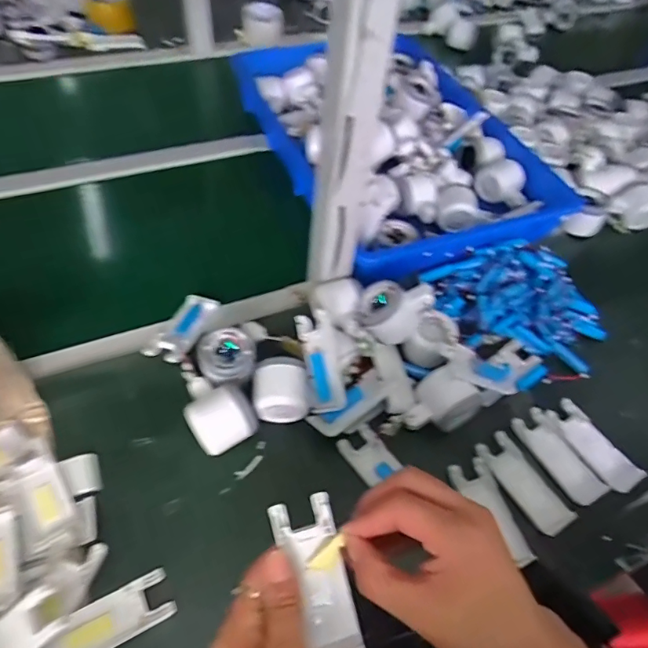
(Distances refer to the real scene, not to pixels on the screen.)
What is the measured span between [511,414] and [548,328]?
0.142m

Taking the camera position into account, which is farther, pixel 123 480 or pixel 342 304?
pixel 342 304

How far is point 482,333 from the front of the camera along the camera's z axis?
603 millimetres

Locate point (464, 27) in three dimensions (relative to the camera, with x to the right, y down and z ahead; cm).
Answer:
(34.1, -72.3, 115.2)

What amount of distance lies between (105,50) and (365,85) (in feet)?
2.841

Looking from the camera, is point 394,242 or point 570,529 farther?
point 394,242

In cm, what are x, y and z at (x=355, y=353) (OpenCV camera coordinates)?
(3.4, 3.2, 51.3)

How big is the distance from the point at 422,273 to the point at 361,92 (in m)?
0.295

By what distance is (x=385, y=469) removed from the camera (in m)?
0.490

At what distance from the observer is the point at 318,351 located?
506mm

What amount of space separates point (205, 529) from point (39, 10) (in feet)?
3.871

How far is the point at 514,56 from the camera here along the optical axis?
1089 mm

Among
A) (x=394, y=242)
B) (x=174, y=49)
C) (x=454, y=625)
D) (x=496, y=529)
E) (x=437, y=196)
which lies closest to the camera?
(x=454, y=625)

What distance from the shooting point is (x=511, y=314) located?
626 mm

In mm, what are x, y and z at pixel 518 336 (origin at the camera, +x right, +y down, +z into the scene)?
(253, 17, 614)

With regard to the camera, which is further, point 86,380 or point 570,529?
point 86,380

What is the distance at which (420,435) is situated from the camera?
51.8 centimetres

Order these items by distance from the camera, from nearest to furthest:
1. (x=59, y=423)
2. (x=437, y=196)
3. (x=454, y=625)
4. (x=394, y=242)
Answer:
(x=454, y=625) < (x=59, y=423) < (x=394, y=242) < (x=437, y=196)

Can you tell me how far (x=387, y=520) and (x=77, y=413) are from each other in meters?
0.369

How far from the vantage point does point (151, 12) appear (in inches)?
39.54

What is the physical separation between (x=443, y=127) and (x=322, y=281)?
1.268 ft

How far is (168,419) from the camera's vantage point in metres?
0.508

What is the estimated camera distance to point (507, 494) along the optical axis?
0.490 m
